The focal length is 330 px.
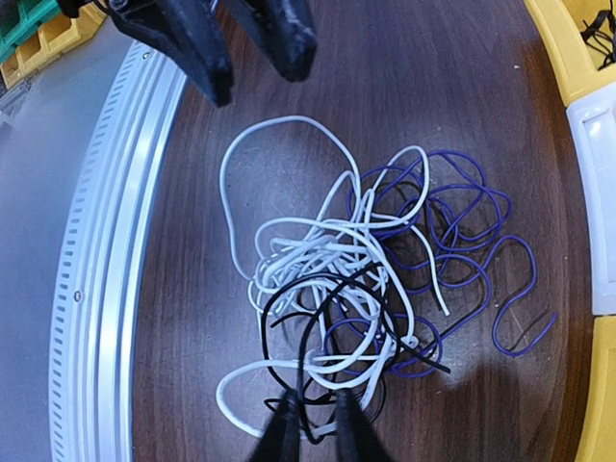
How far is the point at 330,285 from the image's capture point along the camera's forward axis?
0.557 ft

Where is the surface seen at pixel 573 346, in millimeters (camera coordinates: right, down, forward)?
(147, 66, 135)

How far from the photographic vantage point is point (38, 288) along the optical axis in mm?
268

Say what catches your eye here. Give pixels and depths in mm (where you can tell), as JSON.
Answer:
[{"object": "white cable", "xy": [233, 159]}, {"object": "metal rail", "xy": [106, 269], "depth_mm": 241}]

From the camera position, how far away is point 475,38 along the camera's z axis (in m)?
0.205

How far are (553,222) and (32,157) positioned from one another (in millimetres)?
603

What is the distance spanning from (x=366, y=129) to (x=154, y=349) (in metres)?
0.215

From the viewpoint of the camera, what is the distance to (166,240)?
23.0 cm

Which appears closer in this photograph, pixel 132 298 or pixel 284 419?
pixel 284 419

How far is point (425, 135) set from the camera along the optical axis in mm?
195

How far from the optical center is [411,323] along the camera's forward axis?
155 mm

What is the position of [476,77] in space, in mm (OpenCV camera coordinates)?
(117, -108, 196)

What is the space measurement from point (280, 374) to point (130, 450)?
6.13 inches

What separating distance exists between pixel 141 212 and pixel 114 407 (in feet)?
0.543

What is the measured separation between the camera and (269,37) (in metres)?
0.070

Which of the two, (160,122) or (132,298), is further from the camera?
(160,122)

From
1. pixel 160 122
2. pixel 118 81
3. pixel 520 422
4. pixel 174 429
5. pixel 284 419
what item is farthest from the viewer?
pixel 118 81

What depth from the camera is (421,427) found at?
0.490ft
